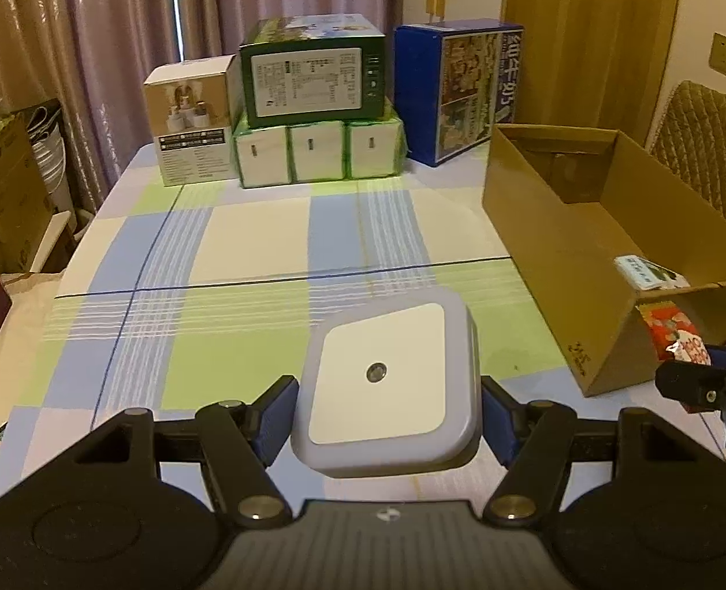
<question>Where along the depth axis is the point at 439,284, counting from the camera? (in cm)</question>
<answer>About 48.7 cm.</answer>
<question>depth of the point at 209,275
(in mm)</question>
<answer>About 502 mm.</answer>
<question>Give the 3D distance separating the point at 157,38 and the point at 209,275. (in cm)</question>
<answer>About 129.3 cm.</answer>
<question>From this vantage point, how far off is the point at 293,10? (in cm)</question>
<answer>About 127.1 cm.</answer>
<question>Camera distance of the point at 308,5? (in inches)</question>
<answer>About 50.0 in.</answer>
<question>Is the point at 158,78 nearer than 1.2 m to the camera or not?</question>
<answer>Yes.</answer>
